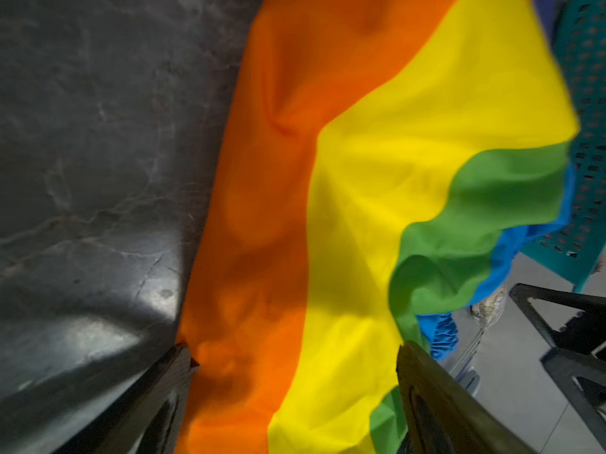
pixel (233, 269) depth (from camera): 8.8 centimeters.
point-to-point distance pixel (233, 269)–pixel (499, 173): 11.2 centimeters.
measured depth of pixel (146, 380): 7.4 centimeters.
pixel (515, 132) depth from viewpoint: 9.5 centimeters.
nearer to lens (pixel (44, 247) / pixel (499, 173)): Pixel (44, 247).
straight-line distance pixel (515, 132) to pixel (146, 380): 14.6 centimeters.
